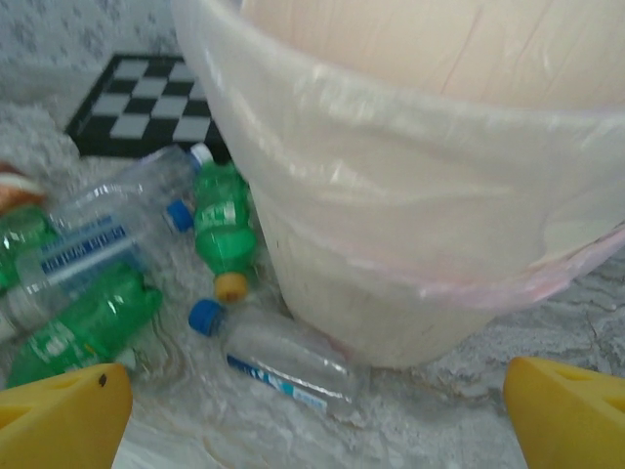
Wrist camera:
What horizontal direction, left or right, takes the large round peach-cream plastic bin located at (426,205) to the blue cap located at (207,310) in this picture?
Left
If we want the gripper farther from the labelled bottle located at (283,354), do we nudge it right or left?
Right
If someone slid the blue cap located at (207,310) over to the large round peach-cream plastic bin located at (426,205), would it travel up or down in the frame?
Up
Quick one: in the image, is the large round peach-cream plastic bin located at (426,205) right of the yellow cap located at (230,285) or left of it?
Right
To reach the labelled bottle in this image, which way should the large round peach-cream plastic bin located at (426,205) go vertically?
Down
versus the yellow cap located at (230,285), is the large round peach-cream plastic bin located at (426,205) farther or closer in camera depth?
Closer
